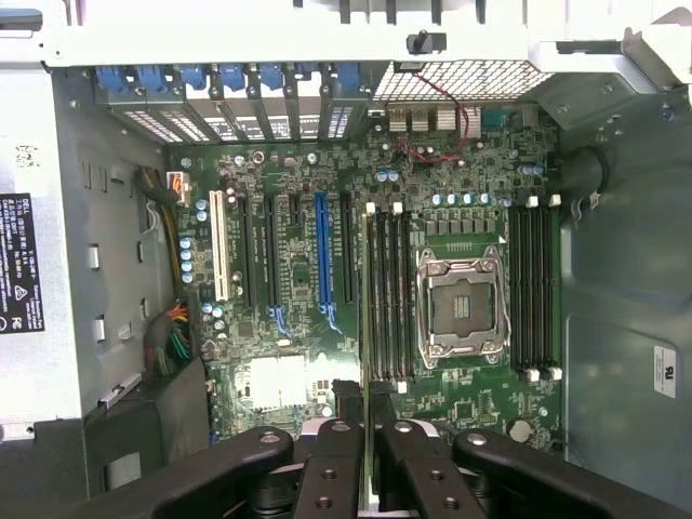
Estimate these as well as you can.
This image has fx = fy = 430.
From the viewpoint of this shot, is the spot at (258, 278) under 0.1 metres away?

no

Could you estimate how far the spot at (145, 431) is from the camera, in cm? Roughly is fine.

23 centimetres

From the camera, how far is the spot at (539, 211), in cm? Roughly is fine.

36 centimetres

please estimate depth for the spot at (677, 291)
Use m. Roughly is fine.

0.25 metres

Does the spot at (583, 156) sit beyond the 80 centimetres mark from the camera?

no

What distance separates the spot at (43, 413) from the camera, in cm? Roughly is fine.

20 centimetres

